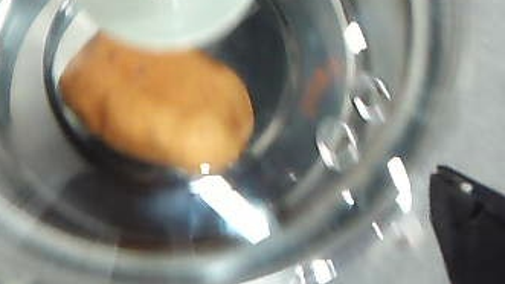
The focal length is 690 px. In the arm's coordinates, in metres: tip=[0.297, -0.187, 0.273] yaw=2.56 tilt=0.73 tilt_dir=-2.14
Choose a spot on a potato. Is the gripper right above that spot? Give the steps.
Potato: pixel (157, 101)
Where the gripper would land: (204, 258)
Offset right in the picture ≈ -0.021 m
Offset up in the picture ≈ 0.070 m
Picture right, in the arm's axes = (cos(yaw), sin(yaw)) = (cos(2.56), sin(2.56)) = (-0.836, 0.549)
Picture up, in the arm's axes = (-sin(yaw), cos(yaw)) = (-0.549, -0.836)
Move = offset right × picture right + offset up × picture up = -0.021 × (-0.836, 0.549) + 0.070 × (-0.549, -0.836) = (-0.021, -0.070) m
New position = tip + move = (0.297, -0.187) + (-0.021, -0.070) = (0.276, -0.257) m
Distance to move = √((-0.021)² + (-0.070)²) = 0.073 m
Lined up (within 0.02 m)? 0.073 ≥ 0.02, so no
